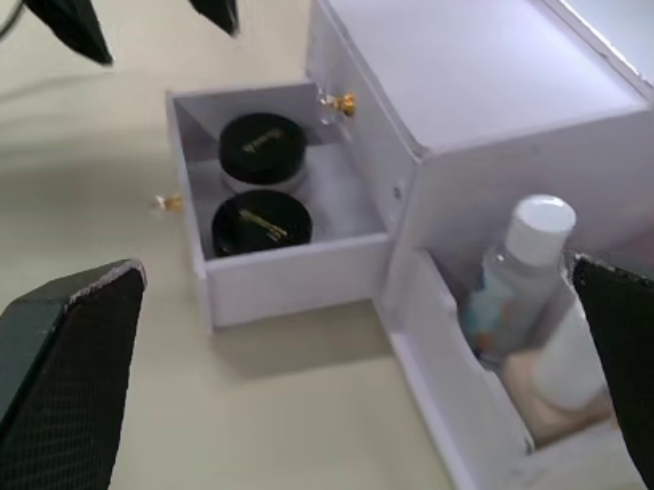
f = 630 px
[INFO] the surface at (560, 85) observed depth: 299 millimetres.
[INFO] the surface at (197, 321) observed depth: 331 millimetres.
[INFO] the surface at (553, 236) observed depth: 242 millimetres.
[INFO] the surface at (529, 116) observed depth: 280 millimetres.
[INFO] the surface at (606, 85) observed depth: 302 millimetres.
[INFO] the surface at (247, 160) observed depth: 354 millimetres.
